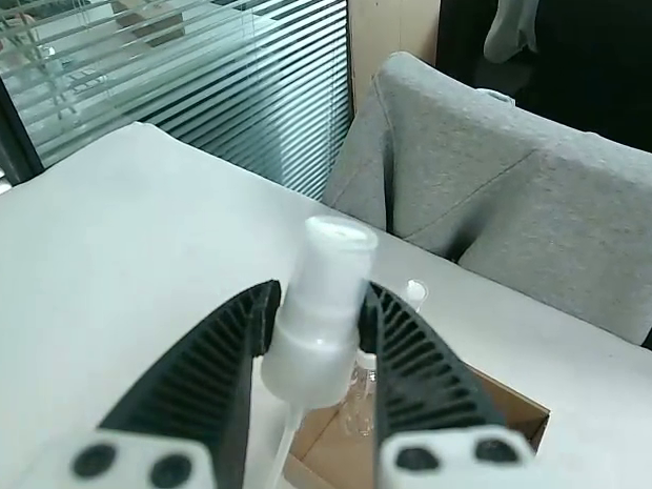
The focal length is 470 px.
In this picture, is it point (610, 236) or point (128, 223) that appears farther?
point (128, 223)

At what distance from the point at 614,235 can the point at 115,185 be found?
0.69m

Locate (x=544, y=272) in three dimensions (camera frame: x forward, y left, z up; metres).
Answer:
(0.535, -0.247, -0.032)

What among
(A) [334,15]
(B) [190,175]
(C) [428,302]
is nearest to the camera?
(C) [428,302]

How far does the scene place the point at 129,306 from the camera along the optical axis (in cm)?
55.7

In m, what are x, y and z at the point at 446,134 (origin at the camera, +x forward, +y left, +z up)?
(0.500, -0.127, 0.117)

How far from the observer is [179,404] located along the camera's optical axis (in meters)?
0.09

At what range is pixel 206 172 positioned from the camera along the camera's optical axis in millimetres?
791

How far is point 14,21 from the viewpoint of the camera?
70.9 cm

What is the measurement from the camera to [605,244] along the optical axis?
18.49 inches

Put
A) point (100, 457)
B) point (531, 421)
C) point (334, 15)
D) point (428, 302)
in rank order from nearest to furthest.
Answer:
point (100, 457) < point (531, 421) < point (428, 302) < point (334, 15)

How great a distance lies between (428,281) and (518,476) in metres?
0.53

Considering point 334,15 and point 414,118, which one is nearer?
point 414,118

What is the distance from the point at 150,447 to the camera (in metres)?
0.07

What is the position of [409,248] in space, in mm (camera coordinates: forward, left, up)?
(640, -113, -6)

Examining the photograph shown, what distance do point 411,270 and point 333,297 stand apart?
485 millimetres

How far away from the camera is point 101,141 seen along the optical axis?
87.2 centimetres

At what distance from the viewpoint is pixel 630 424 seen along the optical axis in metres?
0.44

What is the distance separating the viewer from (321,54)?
137.5 centimetres

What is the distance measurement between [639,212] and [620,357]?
6.66 inches

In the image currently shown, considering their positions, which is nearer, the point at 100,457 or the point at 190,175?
the point at 100,457

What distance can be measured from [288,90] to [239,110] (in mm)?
193

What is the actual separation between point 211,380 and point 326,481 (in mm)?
333
